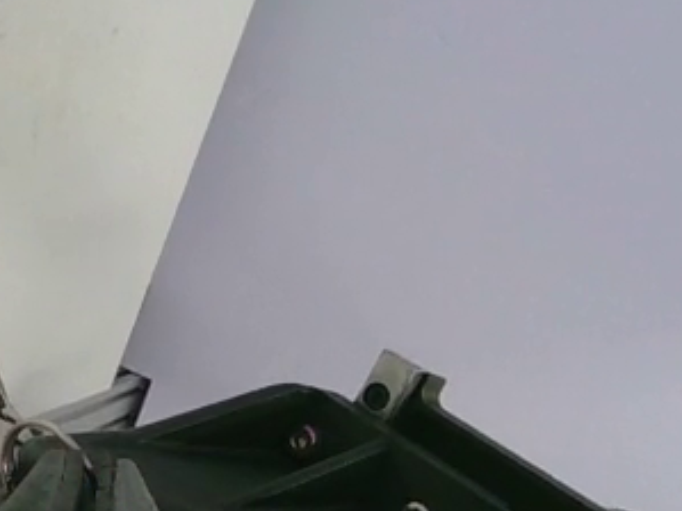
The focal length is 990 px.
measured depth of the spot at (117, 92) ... 64 cm.
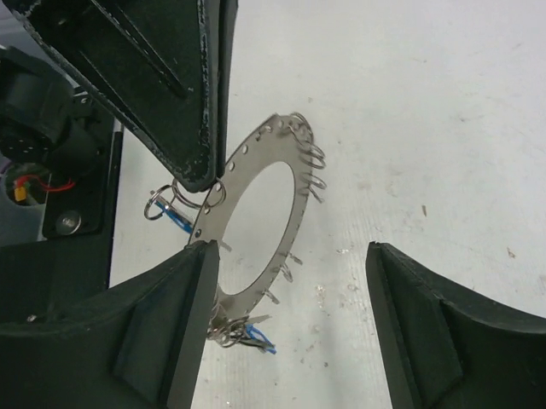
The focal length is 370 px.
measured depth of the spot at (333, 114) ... 45 cm.
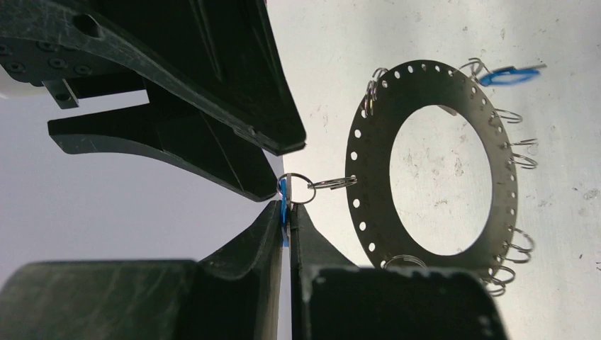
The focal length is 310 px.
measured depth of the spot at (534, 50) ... 29 cm.
